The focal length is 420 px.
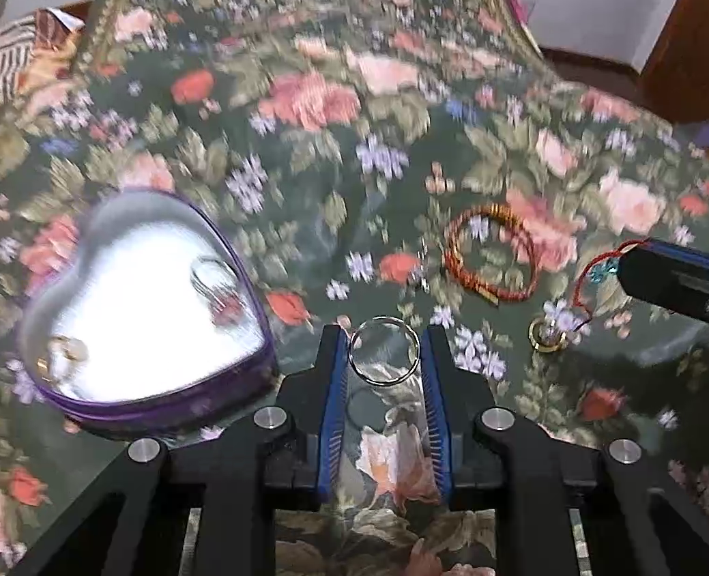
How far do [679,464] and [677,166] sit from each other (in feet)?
0.707

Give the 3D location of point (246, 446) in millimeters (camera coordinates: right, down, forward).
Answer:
(-21, 32, 77)

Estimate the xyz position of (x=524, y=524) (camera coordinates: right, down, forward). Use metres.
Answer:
(0.025, 0.038, 0.055)

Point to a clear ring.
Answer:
(382, 360)

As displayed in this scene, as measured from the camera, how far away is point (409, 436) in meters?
0.163

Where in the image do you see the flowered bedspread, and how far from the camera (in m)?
(316, 80), 0.245 m

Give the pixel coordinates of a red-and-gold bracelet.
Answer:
(491, 255)

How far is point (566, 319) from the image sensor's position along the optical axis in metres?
0.207

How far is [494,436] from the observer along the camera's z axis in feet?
0.246

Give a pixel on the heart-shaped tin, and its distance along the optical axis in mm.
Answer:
[139, 303], 152 mm

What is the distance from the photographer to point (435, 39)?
543 millimetres

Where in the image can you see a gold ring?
(548, 337)

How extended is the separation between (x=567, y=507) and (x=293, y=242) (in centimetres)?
17.4

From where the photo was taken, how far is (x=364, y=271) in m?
0.210

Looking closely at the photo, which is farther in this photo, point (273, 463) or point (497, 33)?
point (497, 33)

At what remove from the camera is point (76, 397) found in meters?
0.123

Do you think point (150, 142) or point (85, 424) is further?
point (150, 142)

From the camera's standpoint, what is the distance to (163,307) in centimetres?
15.1

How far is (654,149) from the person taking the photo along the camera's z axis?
24.1 centimetres

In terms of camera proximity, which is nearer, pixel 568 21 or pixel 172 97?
pixel 172 97

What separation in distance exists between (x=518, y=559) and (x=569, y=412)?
15.1cm

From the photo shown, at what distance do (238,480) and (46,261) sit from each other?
0.564ft
